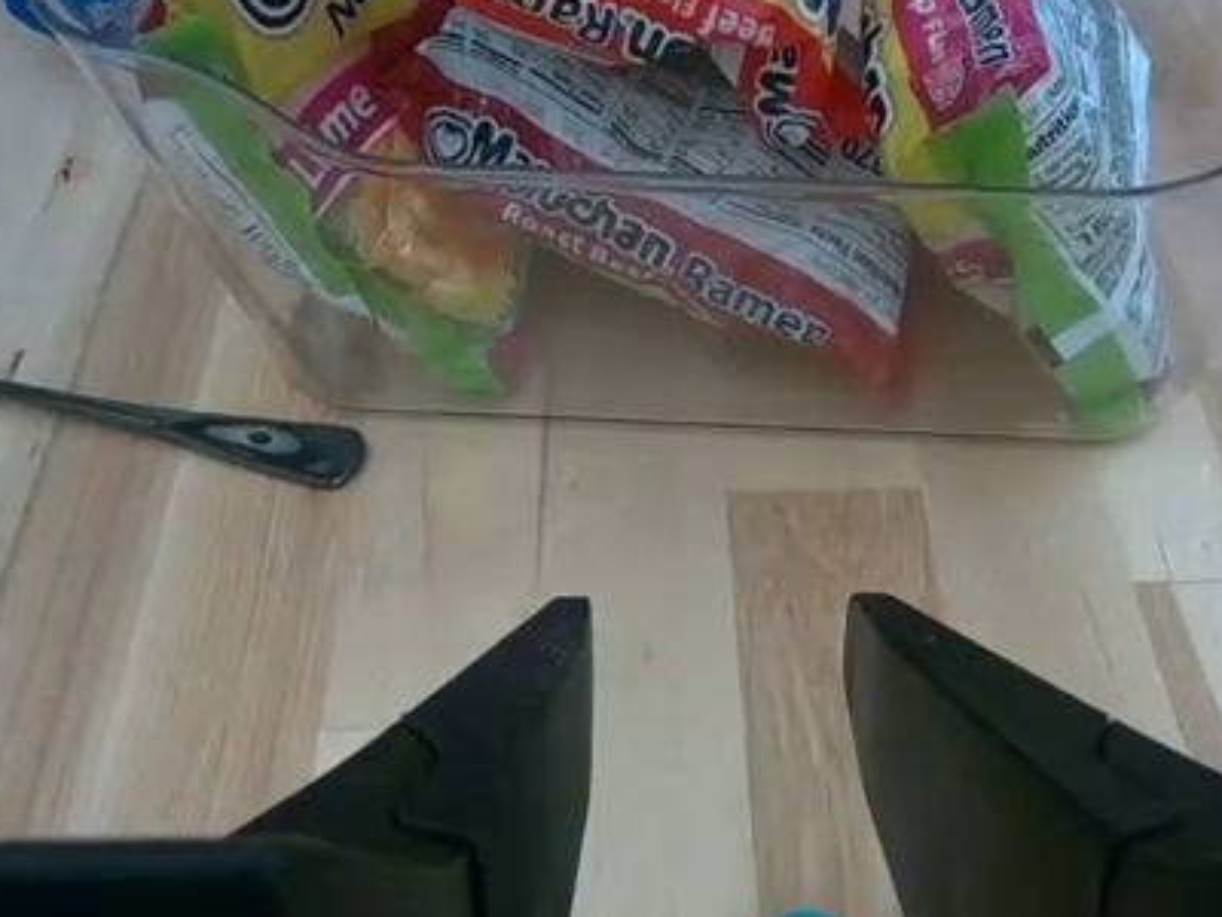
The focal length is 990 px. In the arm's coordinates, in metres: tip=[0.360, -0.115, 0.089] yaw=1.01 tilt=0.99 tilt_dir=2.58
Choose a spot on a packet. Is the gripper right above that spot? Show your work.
Packet: at (526, 126)
Spot straight below the gripper: (704, 876)
Offset right in the picture ≈ -0.037 m
Offset up in the picture ≈ 0.141 m
Picture right, in the arm's axes = (cos(yaw), sin(yaw)) = (cos(1.01), sin(1.01)) = (0.532, 0.847)
Picture up, in the arm's axes = (-sin(yaw), cos(yaw)) = (-0.847, 0.532)
Move = offset right × picture right + offset up × picture up = -0.037 × (0.532, 0.847) + 0.141 × (-0.847, 0.532) = (-0.139, 0.044) m
Goal = tip + move = (0.360, -0.115) + (-0.139, 0.044) = (0.221, -0.071) m
Length of the move = √((-0.139)² + 0.044²) = 0.146 m
Lined up (within 0.02 m)? 0.146 ≥ 0.02, so no
